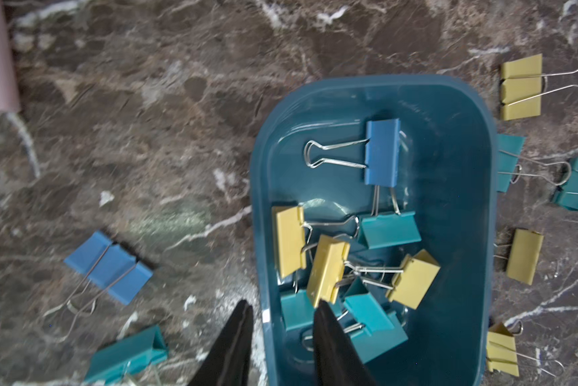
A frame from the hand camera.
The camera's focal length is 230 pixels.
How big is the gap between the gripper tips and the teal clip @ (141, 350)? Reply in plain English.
14.9 cm, roughly.
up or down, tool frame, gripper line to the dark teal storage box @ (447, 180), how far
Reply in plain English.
Jog 1.2 cm up.
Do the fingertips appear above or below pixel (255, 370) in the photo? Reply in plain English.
The fingertips appear above pixel (255, 370) in the photo.
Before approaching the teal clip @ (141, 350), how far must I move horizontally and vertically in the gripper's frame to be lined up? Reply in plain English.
The in-plane displacement from the gripper axis to the teal clip @ (141, 350) amounts to 10.8 cm left and 9.5 cm down.
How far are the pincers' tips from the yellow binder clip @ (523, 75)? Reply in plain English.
It's 28.5 cm.
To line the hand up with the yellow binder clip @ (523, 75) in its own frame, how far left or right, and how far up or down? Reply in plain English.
It's 22.0 cm right and 7.9 cm up in the gripper's frame.
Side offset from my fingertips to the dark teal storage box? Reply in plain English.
12.8 cm right.
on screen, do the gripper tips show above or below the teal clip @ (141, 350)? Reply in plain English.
In the image, the gripper tips are above the teal clip @ (141, 350).
